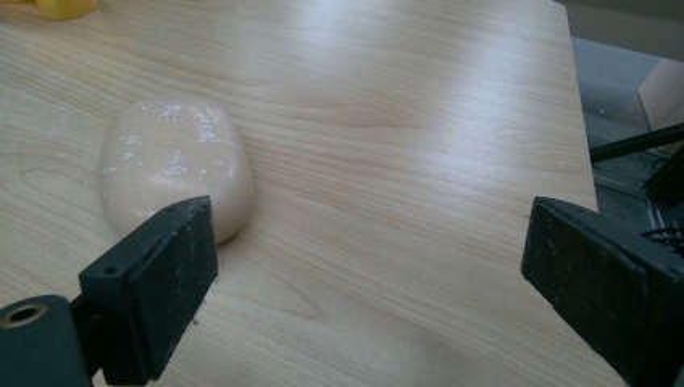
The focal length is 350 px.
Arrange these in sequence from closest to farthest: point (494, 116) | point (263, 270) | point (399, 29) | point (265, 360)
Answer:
point (265, 360) → point (263, 270) → point (494, 116) → point (399, 29)

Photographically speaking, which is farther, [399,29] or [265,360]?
[399,29]

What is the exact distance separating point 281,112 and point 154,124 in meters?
0.078

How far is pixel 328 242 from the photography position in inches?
5.71

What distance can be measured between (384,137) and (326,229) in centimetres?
7.4

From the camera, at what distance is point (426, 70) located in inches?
10.30

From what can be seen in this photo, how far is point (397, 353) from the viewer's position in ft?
0.380

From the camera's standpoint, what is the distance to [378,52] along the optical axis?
0.907ft

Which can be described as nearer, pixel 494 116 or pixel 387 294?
pixel 387 294

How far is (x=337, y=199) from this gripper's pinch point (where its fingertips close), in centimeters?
5.2

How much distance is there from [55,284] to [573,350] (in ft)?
0.602

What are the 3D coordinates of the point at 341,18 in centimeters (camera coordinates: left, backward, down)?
(0.0, -32.2, -16.1)

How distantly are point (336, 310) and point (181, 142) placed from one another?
0.090 meters

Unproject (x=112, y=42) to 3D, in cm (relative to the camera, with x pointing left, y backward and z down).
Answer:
(16.9, -25.6, -11.1)

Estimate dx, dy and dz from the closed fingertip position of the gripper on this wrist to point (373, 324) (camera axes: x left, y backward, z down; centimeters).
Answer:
(-0.2, -1.0, 3.9)

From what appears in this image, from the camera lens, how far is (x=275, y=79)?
0.235 metres

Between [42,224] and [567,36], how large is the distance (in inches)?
16.59

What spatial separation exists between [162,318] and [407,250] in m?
0.100

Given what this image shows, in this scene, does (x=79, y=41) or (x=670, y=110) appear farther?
(x=670, y=110)

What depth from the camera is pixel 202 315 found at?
4.72 inches

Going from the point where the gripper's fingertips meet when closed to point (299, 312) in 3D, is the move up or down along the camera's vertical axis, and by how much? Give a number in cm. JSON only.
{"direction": "down", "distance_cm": 3.5}

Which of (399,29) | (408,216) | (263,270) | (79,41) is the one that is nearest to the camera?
(263,270)

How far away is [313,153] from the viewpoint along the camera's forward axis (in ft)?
0.603

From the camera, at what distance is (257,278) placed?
0.131m

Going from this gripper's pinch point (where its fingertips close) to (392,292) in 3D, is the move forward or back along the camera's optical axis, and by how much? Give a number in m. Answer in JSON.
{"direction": "forward", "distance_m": 0.019}

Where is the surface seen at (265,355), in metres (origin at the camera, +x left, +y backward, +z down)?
(0.024, -0.112, 0.052)

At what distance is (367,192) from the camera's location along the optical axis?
16.7 cm
